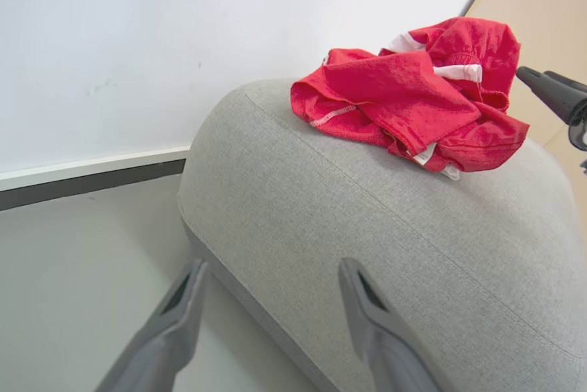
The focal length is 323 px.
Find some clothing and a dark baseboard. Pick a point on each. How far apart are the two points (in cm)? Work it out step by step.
Clothing: pixel (412, 90), depth: about 34.8 cm
Dark baseboard: pixel (8, 196), depth: about 52.3 cm
Offset across the image: about 59.5 cm
Depth offset = 52.3 - 34.8 = 17.5 cm
Distance = sqrt(offset across the image^2 + depth offset^2) = sqrt(59.5^2 + 17.5^2) = 62.0 cm
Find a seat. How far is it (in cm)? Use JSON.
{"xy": [390, 229], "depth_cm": 33.5}
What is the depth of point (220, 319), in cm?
55.0
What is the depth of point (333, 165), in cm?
36.5
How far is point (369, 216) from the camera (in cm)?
34.3
